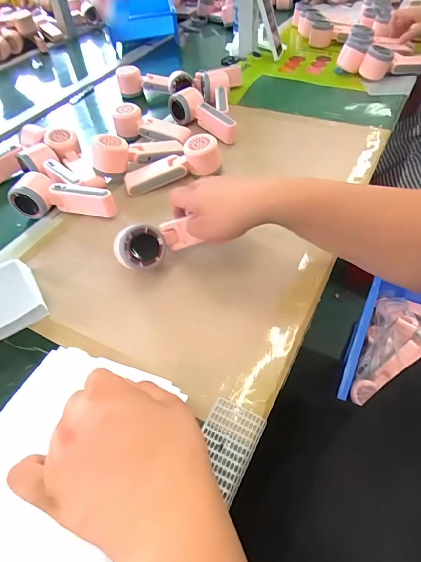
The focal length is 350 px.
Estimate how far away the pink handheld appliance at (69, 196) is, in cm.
53.9
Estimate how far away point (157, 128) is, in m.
0.648
